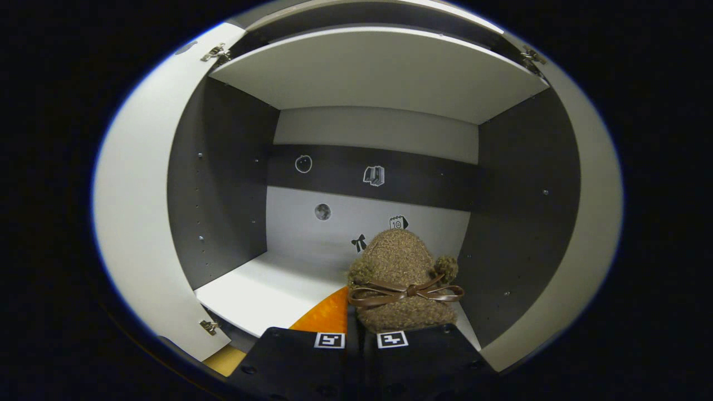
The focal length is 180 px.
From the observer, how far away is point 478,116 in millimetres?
264

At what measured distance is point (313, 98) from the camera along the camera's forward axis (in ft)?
1.043

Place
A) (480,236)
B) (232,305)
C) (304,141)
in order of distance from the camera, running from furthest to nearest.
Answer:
(304,141) > (480,236) > (232,305)

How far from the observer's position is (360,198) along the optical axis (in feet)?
1.217

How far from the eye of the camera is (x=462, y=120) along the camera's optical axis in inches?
12.18

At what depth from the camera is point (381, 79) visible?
224mm

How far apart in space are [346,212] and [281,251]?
22.3 centimetres

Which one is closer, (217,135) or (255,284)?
(217,135)

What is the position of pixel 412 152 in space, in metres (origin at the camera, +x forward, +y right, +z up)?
(0.341, 0.114, 0.124)

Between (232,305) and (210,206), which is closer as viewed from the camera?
(232,305)

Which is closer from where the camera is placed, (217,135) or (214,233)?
(217,135)

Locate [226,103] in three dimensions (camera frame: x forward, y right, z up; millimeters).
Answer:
(201, -238, 212)

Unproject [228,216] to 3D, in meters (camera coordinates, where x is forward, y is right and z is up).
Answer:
(0.284, -0.257, -0.026)

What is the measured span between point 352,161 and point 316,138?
4.20 inches

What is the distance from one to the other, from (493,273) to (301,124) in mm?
519

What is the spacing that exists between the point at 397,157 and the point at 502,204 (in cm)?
22.8

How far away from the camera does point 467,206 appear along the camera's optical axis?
333 mm

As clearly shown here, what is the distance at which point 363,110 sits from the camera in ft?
1.135

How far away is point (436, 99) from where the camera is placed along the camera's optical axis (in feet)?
0.840

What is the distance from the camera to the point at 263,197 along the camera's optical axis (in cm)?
39.7

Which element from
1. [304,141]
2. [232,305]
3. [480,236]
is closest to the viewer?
[232,305]

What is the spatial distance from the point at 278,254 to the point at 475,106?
60.5cm

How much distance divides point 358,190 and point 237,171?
259 millimetres
